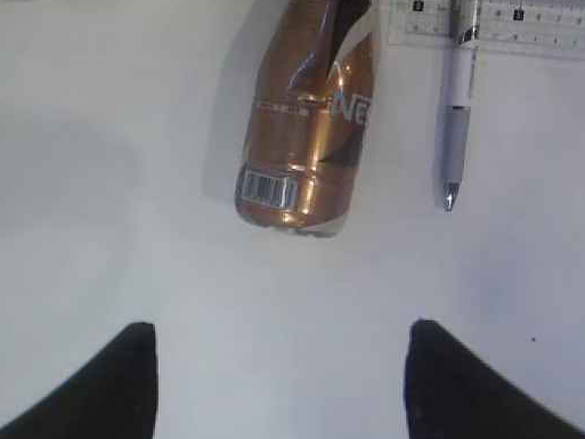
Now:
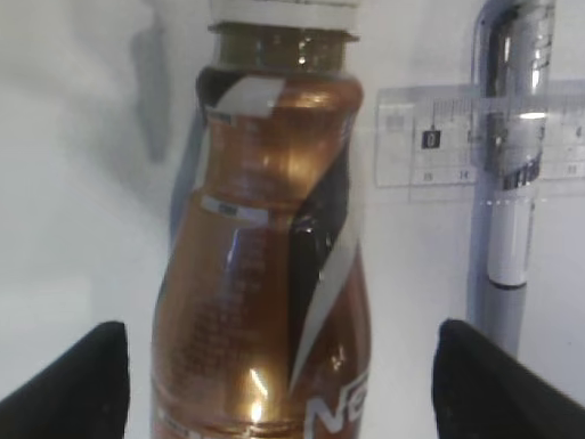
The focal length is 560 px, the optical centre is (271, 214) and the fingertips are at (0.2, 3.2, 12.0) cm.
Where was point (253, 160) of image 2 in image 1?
out of view
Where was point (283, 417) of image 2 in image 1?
[322, 96]
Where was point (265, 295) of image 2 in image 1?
[321, 30]
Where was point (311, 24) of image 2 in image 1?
out of view
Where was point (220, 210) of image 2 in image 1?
out of view
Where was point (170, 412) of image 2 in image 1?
[264, 100]
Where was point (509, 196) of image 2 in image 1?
[460, 47]
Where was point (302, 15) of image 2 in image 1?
out of view
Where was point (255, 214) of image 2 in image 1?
out of view
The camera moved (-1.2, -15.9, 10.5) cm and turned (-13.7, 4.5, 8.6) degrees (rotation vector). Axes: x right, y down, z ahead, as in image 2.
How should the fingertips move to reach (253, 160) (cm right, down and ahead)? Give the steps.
Match in image 1: out of view, so can't triangulate
Depth by eye ~ 11.7 cm
Right of the camera = (x - centre x) * depth / focal length = (253 - 271) * 11.7 / 560 = -0.4 cm
Down from the camera = (y - centre y) * depth / focal length = (160 - 214) * 11.7 / 560 = -1.1 cm
Offset = (right, down, depth) - fingertips = (-0.4, -1.1, 11.7) - (0.2, 3.2, 12.0) = (-0.6, -4.3, -0.3) cm
Is that point where the fingertips would close? no
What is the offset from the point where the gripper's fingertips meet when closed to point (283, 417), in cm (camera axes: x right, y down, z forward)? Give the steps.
Match in image 1: (322, 96)
Lens distortion: small
With the camera's turn undone = (322, 96) rotated by (13.7, -4.5, -8.6) degrees = (250, -57)
Disparity in y = -57 - 417 = -474 px
Pixels from centre = -57 - 214 = -271 px
Depth = (focal length * move down - pixels from centre * move ahead) / disparity = (560 * (-15.9) - (-271) * 10.5) / (-474) = (-8904 - (-2845.5)) / (-474) = -6058.5 / (-474) = 12.8 cm
Right of the camera = (x - centre x) * depth / focal length = (283 - 271) * 12.8 / 560 = 0.3 cm
Down from the camera = (y - centre y) * depth / focal length = (417 - 214) * 12.8 / 560 = 4.6 cm
Offset = (right, down, depth) - fingertips = (0.3, 4.6, 12.8) - (0.2, 3.2, 12.0) = (0.1, 1.4, 0.8) cm
Is that point where the fingertips would close? maybe
